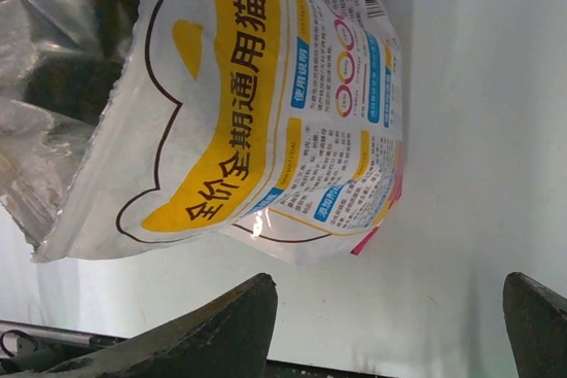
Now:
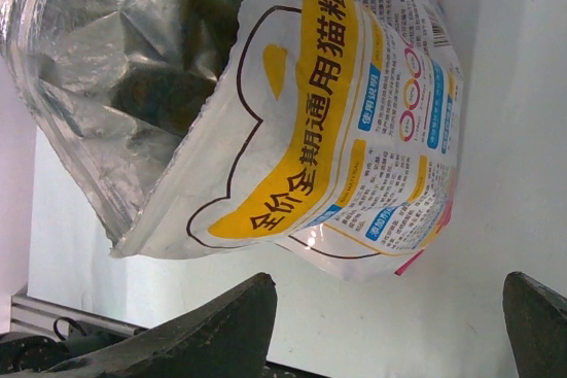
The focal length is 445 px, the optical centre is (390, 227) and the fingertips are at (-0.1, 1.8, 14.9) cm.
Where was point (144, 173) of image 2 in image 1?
[66, 170]
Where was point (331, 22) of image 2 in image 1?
out of view
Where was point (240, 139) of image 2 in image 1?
[160, 125]
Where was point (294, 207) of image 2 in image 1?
[232, 193]
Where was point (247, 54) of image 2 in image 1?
[153, 31]
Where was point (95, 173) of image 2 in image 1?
[7, 174]
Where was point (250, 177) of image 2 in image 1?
[178, 165]
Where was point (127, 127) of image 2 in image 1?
[41, 122]
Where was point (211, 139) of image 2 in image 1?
[127, 127]
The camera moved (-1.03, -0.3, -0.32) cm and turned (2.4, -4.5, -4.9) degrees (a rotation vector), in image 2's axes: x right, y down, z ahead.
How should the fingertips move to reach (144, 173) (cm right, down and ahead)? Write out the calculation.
Match in image 1: (66, 170)
Lens distortion: small, but there's too little parallax to triangulate reliably
Depth by eye ≈ 23.9 cm
Right of the camera = (x − centre x) × depth / focal length = (144 − 390) × 23.9 / 445 = -13.2 cm
Down from the camera = (y − centre y) × depth / focal length = (173 − 227) × 23.9 / 445 = -2.9 cm
From the fingertips = (right, down, depth) − fingertips = (-13.2, -2.9, 23.9) − (-0.1, 1.8, 14.9) = (-13.1, -4.7, 9.0) cm
If I closed now, would that point be between the fingertips? no
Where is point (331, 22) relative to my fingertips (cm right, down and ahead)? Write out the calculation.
Match in image 1: out of view, so can't triangulate
Depth by eye ≈ 20.3 cm
Right of the camera = (x − centre x) × depth / focal length = (331 − 390) × 20.3 / 445 = -2.7 cm
Down from the camera = (y − centre y) × depth / focal length = (22 − 227) × 20.3 / 445 = -9.4 cm
From the fingertips = (right, down, depth) − fingertips = (-2.7, -9.4, 20.3) − (-0.1, 1.8, 14.9) = (-2.6, -11.2, 5.4) cm
If I closed now, would that point be between the fingertips? no
